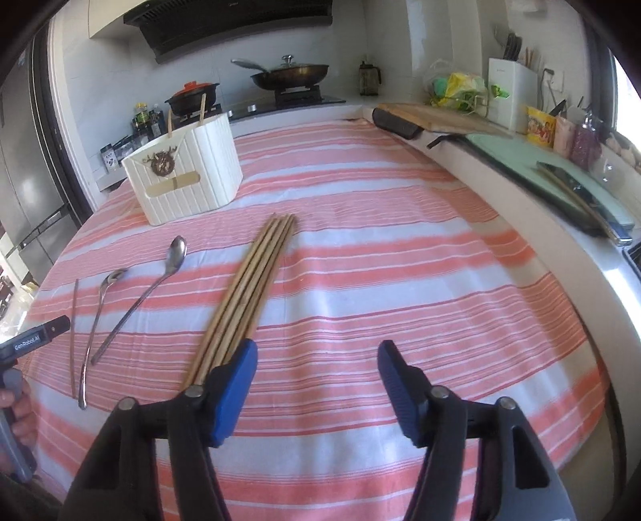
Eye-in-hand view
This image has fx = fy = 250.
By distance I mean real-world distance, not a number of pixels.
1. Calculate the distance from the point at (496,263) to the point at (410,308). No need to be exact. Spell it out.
eleven centimetres
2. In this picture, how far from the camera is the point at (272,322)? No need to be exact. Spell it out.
eighteen centimetres
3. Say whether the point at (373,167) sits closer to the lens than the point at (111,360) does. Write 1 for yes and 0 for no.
0
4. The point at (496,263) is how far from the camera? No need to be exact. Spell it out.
nineteen centimetres
